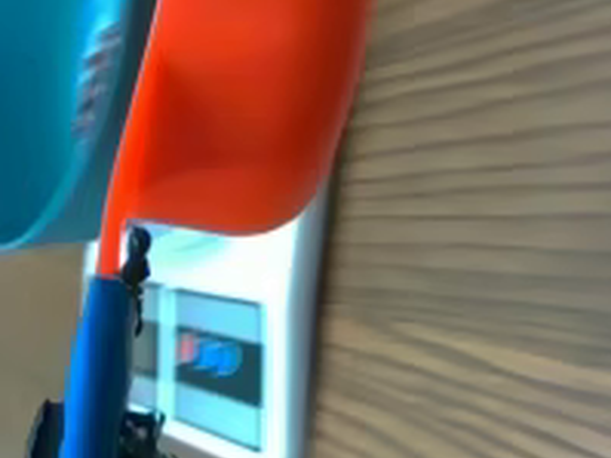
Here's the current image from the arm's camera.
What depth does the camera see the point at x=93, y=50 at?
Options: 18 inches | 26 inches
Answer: 18 inches
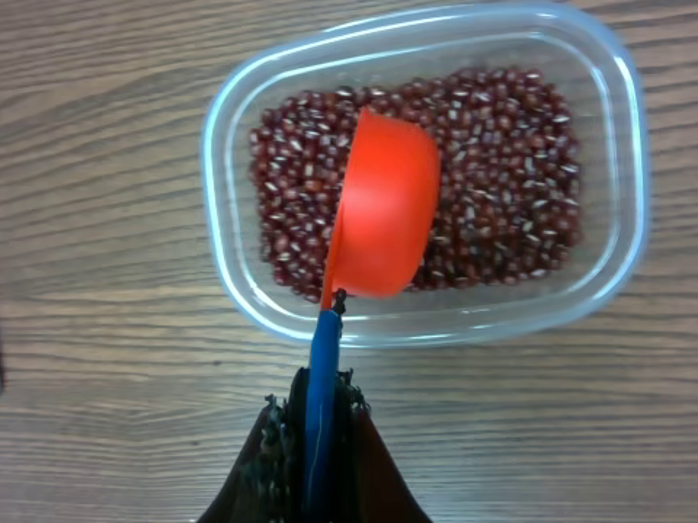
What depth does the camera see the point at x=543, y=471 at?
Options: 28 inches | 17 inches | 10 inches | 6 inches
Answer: 10 inches
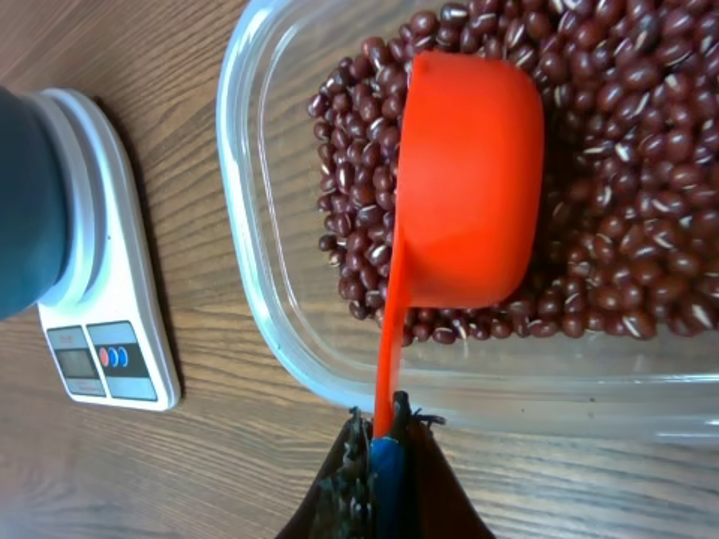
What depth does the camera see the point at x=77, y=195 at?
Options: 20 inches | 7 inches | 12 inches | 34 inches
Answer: 12 inches
